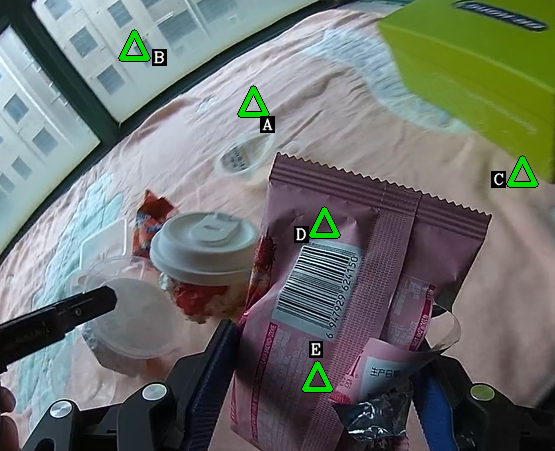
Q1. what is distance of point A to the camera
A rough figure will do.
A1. 467 millimeters

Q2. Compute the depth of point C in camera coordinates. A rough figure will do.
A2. 205 millimeters

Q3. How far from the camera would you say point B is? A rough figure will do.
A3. 596 millimeters

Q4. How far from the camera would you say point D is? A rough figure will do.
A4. 91 millimeters

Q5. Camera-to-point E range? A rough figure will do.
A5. 87 millimeters

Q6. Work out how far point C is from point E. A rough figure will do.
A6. 229 millimeters

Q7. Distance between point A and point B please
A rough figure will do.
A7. 366 millimeters

